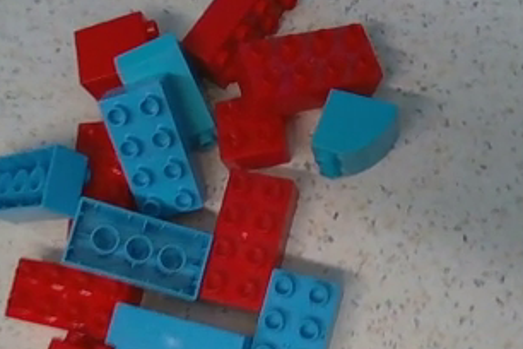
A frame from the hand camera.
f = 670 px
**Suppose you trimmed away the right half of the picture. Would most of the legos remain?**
Yes

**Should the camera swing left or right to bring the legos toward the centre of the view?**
Left

